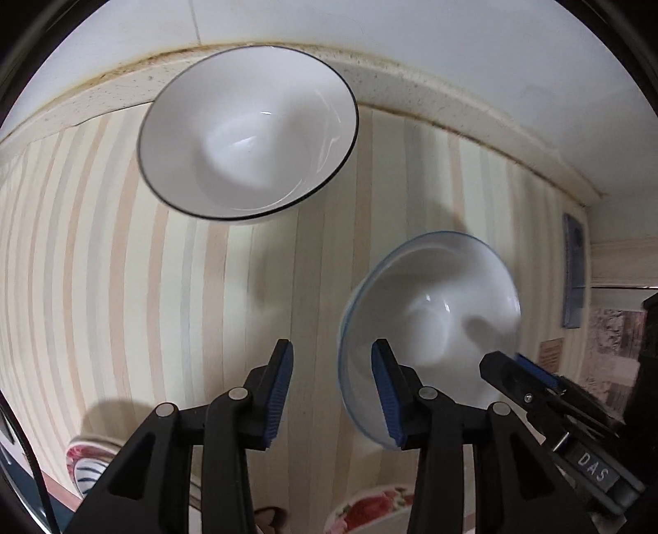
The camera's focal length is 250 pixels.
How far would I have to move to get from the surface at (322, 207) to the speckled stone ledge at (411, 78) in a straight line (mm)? 126 millimeters
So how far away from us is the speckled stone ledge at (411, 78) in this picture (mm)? 138 millimeters
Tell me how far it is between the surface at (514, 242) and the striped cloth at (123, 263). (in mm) 347 millimeters
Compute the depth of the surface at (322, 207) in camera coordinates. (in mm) 166 millimeters
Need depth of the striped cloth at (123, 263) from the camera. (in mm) 135 millimeters
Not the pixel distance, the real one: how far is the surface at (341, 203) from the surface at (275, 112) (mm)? 84 millimeters
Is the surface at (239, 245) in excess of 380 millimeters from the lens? no
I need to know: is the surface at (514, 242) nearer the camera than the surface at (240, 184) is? no
